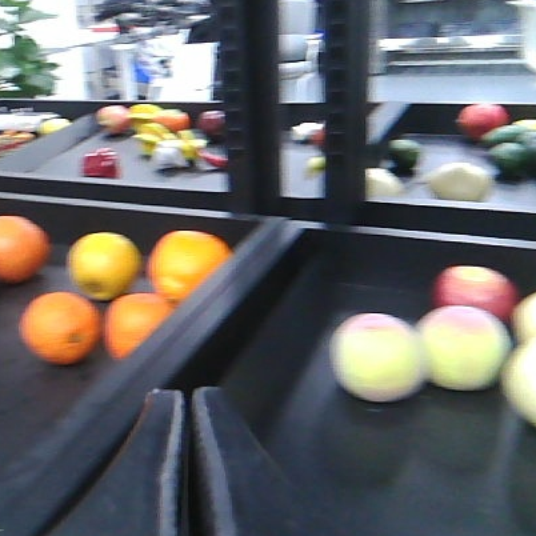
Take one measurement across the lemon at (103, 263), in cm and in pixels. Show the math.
Real span ≈ 8.5 cm
Endpoints: (79, 288), (128, 239)
Span in the image = sqrt((128 - 79)^2 + (288 - 239)^2) = 69 px
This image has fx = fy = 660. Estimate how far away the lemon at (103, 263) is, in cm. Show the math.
Distance from the camera = focal length * real span / span in the image = 660 * 8.5 / 69 = 81.3 cm
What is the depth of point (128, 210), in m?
0.945
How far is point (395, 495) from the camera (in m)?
0.490
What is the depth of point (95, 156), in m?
1.284
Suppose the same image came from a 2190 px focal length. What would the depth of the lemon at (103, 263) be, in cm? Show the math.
Distance from the camera = focal length * real span / span in the image = 2190 * 8.5 / 69 = 269.8 cm
